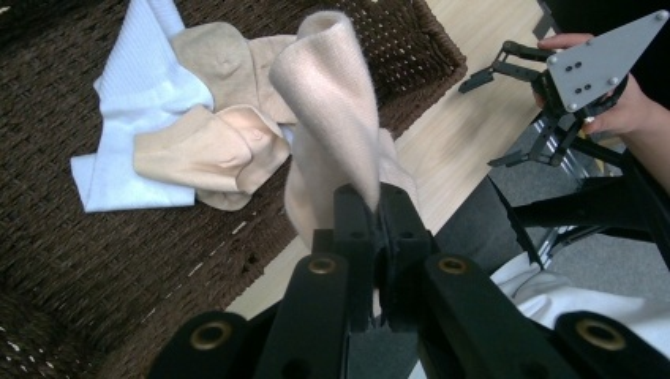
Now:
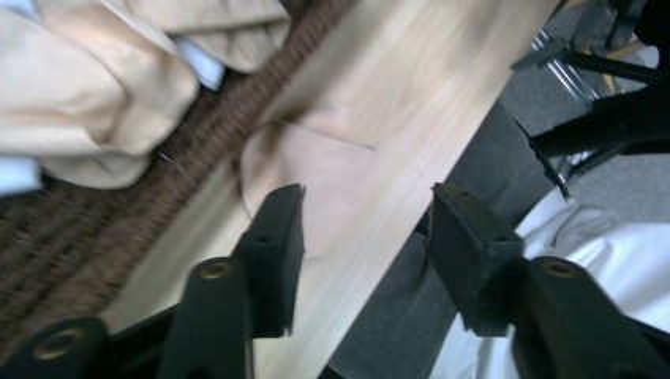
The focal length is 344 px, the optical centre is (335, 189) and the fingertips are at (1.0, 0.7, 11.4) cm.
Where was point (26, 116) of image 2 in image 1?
[200, 165]
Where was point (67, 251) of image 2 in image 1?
[194, 245]
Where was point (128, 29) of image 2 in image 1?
[260, 121]
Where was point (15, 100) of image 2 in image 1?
[197, 156]
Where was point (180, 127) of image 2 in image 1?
[271, 178]
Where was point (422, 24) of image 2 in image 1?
[433, 126]
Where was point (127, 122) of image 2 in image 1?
[243, 172]
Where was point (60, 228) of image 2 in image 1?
[193, 230]
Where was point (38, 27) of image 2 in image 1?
[217, 118]
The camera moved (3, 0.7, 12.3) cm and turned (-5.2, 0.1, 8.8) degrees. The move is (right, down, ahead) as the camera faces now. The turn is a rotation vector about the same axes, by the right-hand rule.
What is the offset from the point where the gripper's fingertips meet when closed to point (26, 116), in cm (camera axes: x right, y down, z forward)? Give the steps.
Match in image 1: (200, 165)
Lens distortion: small
Corrected for the turn = (200, 165) rotated by (5.2, -0.1, -8.8) degrees = (194, 155)
Parallax in x = 194 − 26 = 168 px
Pixels from centre = 194 − 335 = -141 px
Depth = (focal length × move right − pixels from centre × move ahead) / parallax = (344 × 3 − (-141) × 12.3) / 168 = (1032 − (-1734.3)) / 168 = 2766.3 / 168 = 16.5 cm
Right of the camera ≈ -15.0 cm
Down from the camera ≈ -3.5 cm
Offset = (right, down, depth) − fingertips = (-15.0, -3.5, 16.5) − (1.0, 0.7, 11.4) = (-16.0, -4.2, 5.1) cm
Would closing now pinch that exact spot? no
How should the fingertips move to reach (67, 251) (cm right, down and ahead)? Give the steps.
Match in image 1: (194, 245)
Lens distortion: small
Corrected for the turn = (194, 245) rotated by (5.2, -0.1, -8.8) degrees = (203, 234)
Parallax in x = 203 − 67 = 136 px
Pixels from centre = 203 − 335 = -132 px
Depth = (focal length × move right − pixels from centre × move ahead) / parallax = (344 × 3 − (-132) × 12.3) / 136 = (1032 − (-1623.6)) / 136 = 2655.6 / 136 = 19.5 cm
Right of the camera ≈ -15.4 cm
Down from the camera ≈ 3.6 cm
Offset = (right, down, depth) − fingertips = (-15.4, 3.6, 19.5) − (1.0, 0.7, 11.4) = (-16.4, 2.9, 8.1) cm
Would closing now pinch that exact spot? no
